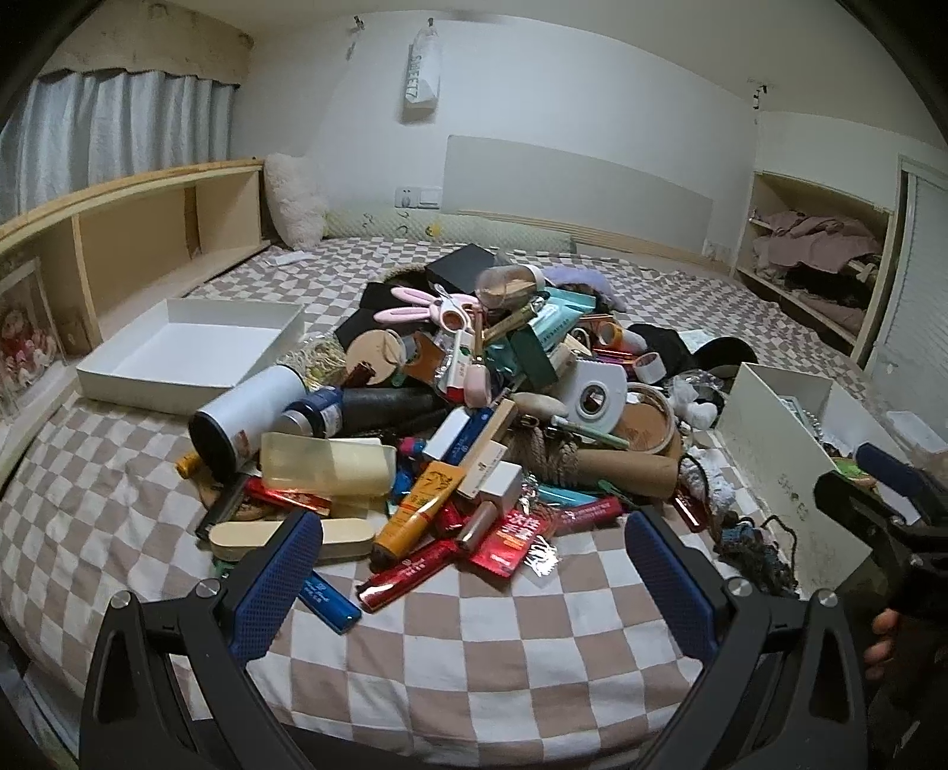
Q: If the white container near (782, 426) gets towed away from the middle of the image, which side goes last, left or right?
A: Left
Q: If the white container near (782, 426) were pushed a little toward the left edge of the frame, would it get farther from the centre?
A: No
